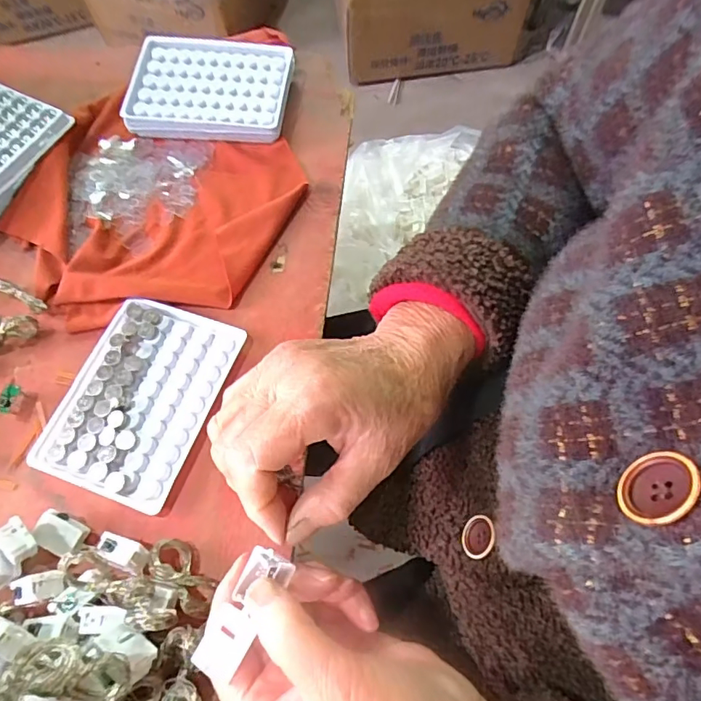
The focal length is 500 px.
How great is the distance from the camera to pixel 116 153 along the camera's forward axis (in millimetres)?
428

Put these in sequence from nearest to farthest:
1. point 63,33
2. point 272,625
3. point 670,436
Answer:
1. point 670,436
2. point 272,625
3. point 63,33

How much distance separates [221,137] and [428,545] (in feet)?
1.166

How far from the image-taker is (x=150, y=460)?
30.3 centimetres

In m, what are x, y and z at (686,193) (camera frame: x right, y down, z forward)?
(0.104, -0.048, 0.166)

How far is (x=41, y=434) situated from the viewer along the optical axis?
30.8 cm

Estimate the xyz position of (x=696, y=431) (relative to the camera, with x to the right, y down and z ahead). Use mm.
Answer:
(102, 25, 153)

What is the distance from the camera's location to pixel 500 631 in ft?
0.885

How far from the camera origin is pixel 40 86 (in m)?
0.480

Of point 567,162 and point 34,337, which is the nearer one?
point 567,162

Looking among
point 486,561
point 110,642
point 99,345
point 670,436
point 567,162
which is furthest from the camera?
point 99,345

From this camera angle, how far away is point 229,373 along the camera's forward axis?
33.3 cm

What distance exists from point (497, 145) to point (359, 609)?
0.274 m

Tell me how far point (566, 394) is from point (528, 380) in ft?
0.100

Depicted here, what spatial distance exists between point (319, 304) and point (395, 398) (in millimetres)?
146

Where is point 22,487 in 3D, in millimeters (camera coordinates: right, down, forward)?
(-204, 86, 299)

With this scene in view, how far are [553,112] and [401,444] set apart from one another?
22.6 centimetres

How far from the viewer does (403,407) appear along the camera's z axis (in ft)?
0.762

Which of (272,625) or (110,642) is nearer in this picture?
(272,625)

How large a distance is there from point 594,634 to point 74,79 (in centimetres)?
57.9

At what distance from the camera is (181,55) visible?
0.447 meters

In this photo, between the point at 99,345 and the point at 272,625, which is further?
the point at 99,345

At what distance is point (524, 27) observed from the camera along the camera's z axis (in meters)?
1.254
